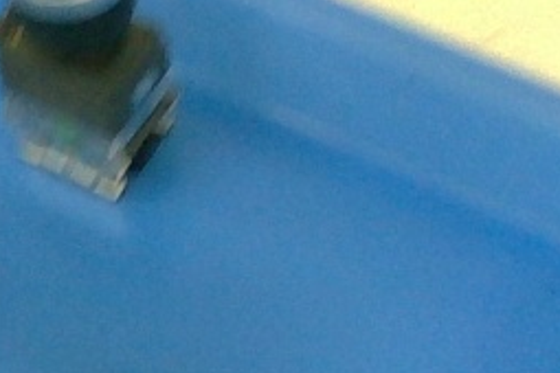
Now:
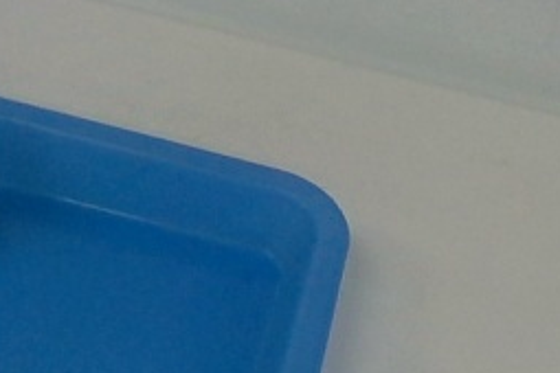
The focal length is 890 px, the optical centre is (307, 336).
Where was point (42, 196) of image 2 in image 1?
[259, 109]
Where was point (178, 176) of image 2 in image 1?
[474, 111]
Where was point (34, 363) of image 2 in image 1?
out of view
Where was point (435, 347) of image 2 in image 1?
out of view
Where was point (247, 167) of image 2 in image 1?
out of view
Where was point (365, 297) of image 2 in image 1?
out of view
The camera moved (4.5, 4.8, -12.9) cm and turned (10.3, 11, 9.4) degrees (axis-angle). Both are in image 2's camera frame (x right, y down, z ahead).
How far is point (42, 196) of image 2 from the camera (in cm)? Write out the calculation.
Match in image 1: (259, 109)
Lens distortion: small
With the camera's turn undone = (259, 109) rotated by (-10.3, -11, -9.4) degrees = (64, 294)
Parallax in y = 294 - 196 = 98 px
Pixels from centre = 294 - 336 = -42 px
Depth = (focal length * move down - pixels from centre * move ahead) / parallax = (890 * 4.8 - (-42) * (-12.9)) / 98 = (4272 - 541.8) / 98 = 3730.2 / 98 = 38.1 cm
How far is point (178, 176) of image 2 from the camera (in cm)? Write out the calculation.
Match in image 1: (474, 111)
Lens distortion: small
With the camera's turn undone = (474, 111) rotated by (-10.3, -11, -9.4) degrees = (275, 268)
Parallax in x = 275 - 178 = 97 px
Pixels from centre = 275 - 307 = -32 px
Depth = (focal length * move right - pixels from centre * move ahead) / parallax = (890 * 4.5 - (-32) * (-12.9)) / 97 = (4005 - 412.8) / 97 = 3592.2 / 97 = 37.0 cm
